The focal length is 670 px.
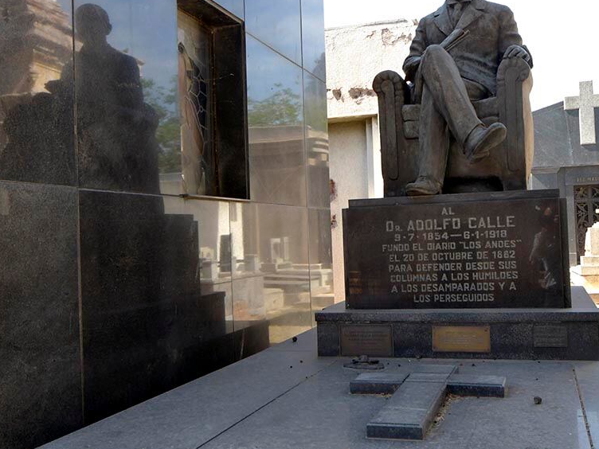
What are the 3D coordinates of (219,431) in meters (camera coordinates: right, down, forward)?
(-0.36, 0.93, 3.05)

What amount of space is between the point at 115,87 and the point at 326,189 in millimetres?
3803

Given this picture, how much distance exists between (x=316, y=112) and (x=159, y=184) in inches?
129

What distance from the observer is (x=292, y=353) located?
496cm

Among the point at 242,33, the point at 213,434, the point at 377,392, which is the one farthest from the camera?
the point at 242,33

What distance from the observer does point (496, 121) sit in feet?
16.5

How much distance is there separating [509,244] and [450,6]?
84.0 inches

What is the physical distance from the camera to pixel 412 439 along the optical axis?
2.77m

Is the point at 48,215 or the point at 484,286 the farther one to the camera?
the point at 484,286

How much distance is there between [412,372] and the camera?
12.4 ft

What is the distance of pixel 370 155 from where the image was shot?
10.0 metres

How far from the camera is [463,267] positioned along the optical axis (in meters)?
4.60

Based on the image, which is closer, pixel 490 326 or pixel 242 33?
pixel 490 326

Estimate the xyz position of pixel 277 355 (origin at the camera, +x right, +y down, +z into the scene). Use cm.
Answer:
(-16, 95, 490)

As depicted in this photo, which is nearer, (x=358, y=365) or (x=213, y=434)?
(x=213, y=434)

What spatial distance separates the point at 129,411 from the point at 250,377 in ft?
2.97

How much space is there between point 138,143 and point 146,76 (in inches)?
18.4

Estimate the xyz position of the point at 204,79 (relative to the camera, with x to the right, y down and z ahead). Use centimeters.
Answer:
(-79, -121, 561)

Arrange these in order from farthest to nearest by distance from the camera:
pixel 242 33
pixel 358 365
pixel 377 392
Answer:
pixel 242 33 → pixel 358 365 → pixel 377 392

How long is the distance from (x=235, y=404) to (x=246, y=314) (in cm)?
209

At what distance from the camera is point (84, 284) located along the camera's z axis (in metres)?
3.62

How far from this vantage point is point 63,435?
3443mm

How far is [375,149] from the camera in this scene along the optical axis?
391 inches
